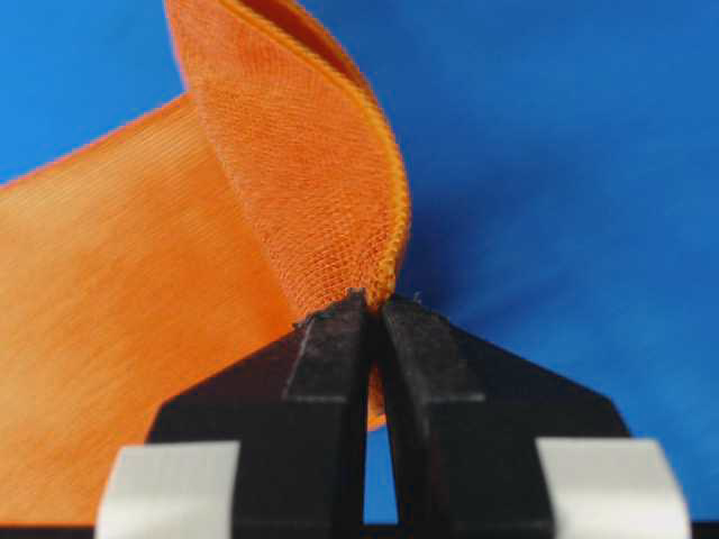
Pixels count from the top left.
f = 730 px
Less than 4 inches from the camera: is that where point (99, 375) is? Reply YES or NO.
NO.
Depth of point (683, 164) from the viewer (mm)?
It's roughly 266 millimetres from the lens.
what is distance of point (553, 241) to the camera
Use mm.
The camera is 261 millimetres from point (553, 241).
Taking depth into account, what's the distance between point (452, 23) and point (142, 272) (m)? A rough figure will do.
About 0.15 metres apart.
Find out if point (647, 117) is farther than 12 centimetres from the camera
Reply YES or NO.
YES.
